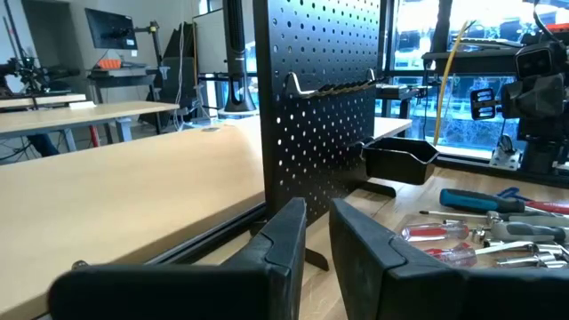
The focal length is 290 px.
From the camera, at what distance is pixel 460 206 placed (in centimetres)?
50.2

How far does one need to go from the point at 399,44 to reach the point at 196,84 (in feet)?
8.232

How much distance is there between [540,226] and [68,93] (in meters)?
3.017

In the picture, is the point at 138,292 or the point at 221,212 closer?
the point at 138,292

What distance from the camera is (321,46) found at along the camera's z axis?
15.21 inches

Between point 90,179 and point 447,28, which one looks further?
point 447,28

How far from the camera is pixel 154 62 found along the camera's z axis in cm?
342.8

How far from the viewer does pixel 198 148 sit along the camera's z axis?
36.67 inches

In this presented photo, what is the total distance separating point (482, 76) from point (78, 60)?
4.169m

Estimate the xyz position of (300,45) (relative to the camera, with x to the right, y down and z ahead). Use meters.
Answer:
(0.016, -0.144, 0.351)

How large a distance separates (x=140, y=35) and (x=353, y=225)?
3.918 meters

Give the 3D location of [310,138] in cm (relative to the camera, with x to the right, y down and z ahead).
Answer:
(3.3, -3.5, 40.9)

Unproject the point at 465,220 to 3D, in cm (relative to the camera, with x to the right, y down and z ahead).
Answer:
(29.3, 9.4, 47.0)

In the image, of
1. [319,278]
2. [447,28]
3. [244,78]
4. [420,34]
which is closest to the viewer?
[319,278]

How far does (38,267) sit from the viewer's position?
38.0 cm

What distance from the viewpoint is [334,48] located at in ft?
1.355

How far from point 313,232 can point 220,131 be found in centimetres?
81.6

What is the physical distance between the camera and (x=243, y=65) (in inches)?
80.12

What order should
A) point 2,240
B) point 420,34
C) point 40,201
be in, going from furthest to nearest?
point 420,34 → point 40,201 → point 2,240

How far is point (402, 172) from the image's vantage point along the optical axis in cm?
49.5

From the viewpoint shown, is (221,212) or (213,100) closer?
(221,212)

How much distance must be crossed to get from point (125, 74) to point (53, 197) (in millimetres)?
2593

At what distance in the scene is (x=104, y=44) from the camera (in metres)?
2.832
